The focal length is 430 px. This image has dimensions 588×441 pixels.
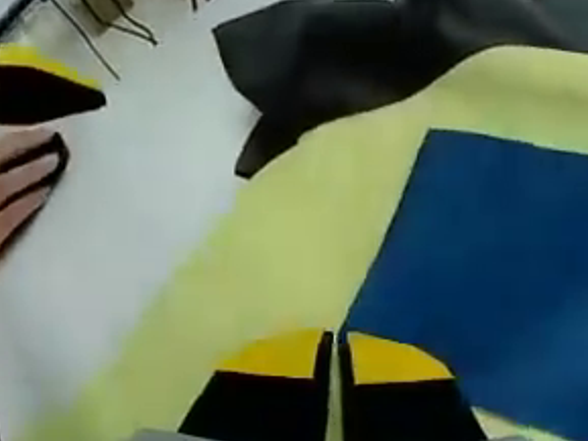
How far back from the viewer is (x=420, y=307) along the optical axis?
0.127m

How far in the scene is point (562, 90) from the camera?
13.1 cm

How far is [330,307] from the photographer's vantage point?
0.466ft

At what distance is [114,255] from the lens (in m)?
0.216

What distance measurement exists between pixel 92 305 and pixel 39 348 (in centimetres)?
5.1

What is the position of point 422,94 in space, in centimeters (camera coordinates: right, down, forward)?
(5.3, -5.2, 16.8)

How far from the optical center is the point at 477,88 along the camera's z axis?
151 mm

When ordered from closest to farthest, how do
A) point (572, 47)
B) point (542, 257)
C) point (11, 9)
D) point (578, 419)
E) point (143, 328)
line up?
point (578, 419)
point (542, 257)
point (572, 47)
point (143, 328)
point (11, 9)

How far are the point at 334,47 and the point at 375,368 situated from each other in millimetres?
131

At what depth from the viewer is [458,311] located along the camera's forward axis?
120 mm

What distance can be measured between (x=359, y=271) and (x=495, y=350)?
53 mm

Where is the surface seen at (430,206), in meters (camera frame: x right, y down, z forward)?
(0.047, -0.004, 0.143)

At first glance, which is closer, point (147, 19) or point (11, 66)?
point (11, 66)

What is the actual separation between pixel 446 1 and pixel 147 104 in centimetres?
21.8

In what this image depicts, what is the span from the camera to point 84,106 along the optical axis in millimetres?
151

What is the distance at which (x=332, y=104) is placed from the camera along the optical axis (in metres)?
0.176

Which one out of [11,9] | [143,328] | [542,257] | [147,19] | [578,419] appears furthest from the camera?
[147,19]

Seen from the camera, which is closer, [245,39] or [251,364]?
[251,364]

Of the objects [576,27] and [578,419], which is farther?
[576,27]

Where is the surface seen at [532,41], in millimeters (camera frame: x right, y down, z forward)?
(97, -69, 144)

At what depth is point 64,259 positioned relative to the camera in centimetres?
23.8

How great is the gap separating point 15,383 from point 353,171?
0.742 ft

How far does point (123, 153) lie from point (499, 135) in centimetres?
22.7
